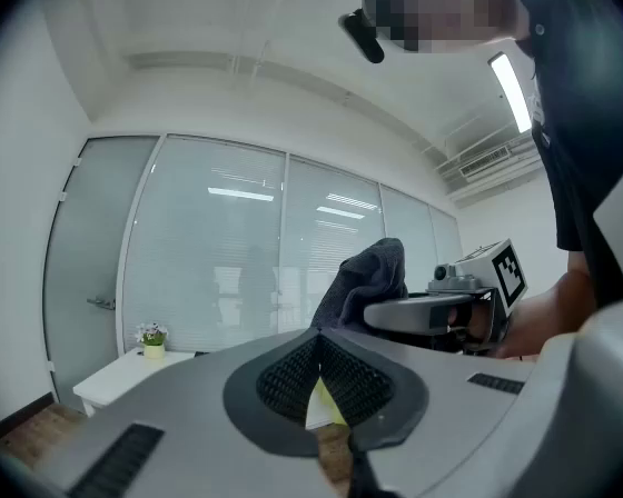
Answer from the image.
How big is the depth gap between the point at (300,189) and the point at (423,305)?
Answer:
3.9 feet
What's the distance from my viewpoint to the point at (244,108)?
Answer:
4.1 feet
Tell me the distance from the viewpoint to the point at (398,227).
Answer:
5.4 feet
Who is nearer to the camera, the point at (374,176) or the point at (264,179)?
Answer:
The point at (264,179)
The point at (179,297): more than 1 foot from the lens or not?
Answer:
Yep
